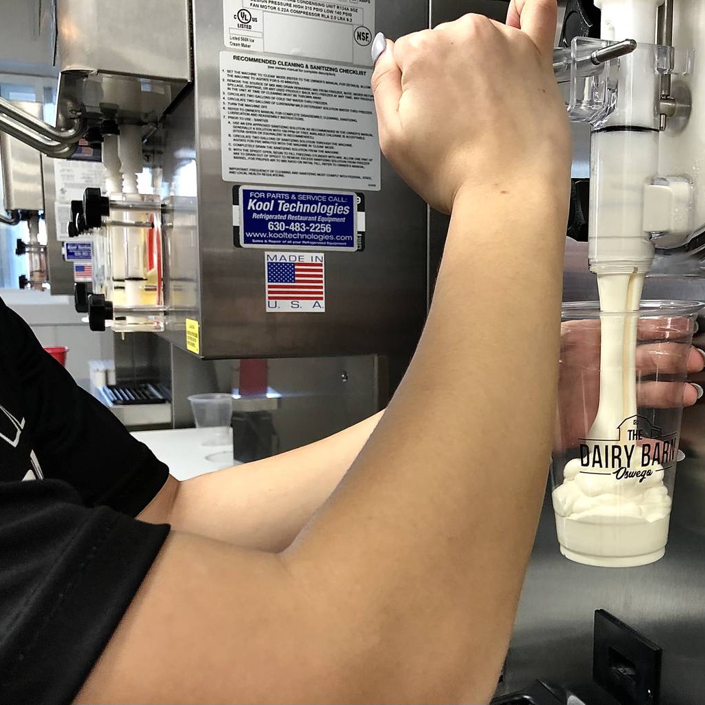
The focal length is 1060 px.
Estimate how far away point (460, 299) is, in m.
0.525
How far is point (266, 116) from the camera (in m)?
0.818
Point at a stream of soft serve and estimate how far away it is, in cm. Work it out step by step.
Location: (618, 355)
Endpoints: (612, 440), (621, 274)
Size in the image = sqrt((621 - 612)^2 + (440 - 274)^2) = 166 px
Actual size ≈ 9.5 cm
Depth = focal length * actual size / size in the image = 1060 * 9.5 / 166 = 60.7 cm
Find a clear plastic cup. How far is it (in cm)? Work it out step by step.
Location: (619, 429)
Endpoints: (603, 565), (643, 301)
Size in the image = sqrt((643 - 603)^2 + (565 - 301)^2) = 267 px
Actual size ≈ 15.5 cm
Depth = focal length * actual size / size in the image = 1060 * 15.5 / 267 = 61.5 cm
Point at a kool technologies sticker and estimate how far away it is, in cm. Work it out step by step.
Location: (298, 219)
Endpoints: (232, 215), (364, 223)
Size in the image = sqrt((364 - 232)^2 + (223 - 215)^2) = 132 px
Actual size ≈ 10.5 cm
Depth = focal length * actual size / size in the image = 1060 * 10.5 / 132 = 84.3 cm
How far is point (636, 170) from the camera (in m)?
0.607
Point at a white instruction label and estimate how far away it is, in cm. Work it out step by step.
Location: (298, 122)
Endpoints: (221, 96), (377, 150)
Size in the image = sqrt((377 - 221)^2 + (150 - 96)^2) = 165 px
Actual size ≈ 12.9 cm
Depth = focal length * actual size / size in the image = 1060 * 12.9 / 165 = 82.9 cm
